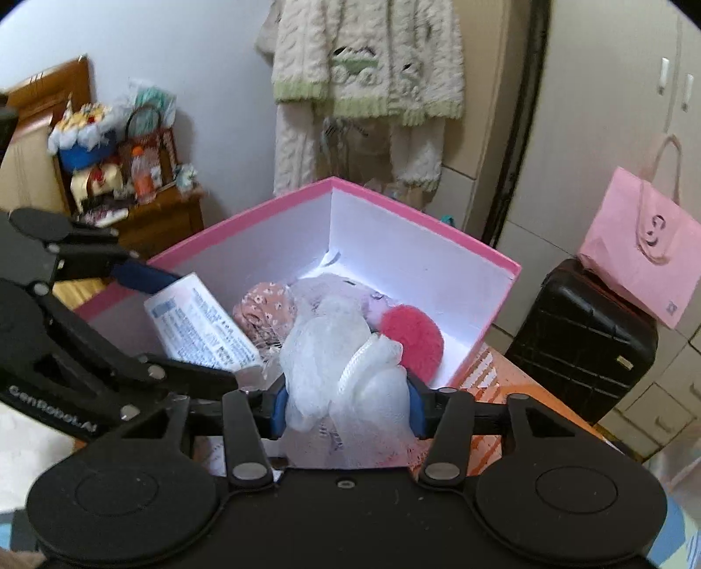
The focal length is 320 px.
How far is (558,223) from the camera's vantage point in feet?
2.435

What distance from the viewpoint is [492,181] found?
3.325 ft

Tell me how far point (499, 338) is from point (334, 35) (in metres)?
1.063

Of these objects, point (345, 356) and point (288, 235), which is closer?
point (345, 356)

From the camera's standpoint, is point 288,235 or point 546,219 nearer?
point 288,235

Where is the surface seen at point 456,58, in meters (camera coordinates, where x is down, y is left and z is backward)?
(-0.696, -0.316, -0.692)

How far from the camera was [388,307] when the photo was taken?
278 millimetres

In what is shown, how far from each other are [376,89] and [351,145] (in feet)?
1.923

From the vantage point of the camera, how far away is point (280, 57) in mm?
580

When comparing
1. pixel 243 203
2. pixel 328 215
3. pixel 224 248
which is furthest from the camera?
pixel 243 203

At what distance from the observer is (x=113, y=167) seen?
31.55 inches

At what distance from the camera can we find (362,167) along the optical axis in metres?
1.281

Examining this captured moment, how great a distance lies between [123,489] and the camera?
42 mm

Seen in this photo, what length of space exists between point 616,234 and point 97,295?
87.9 centimetres

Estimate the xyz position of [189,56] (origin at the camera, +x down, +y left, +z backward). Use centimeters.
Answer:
(-92.2, 57.8, -84.9)

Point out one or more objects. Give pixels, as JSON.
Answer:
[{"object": "white mesh sponge", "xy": [346, 378]}]

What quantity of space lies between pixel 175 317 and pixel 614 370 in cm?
84.3

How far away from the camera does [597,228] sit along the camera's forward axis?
569mm
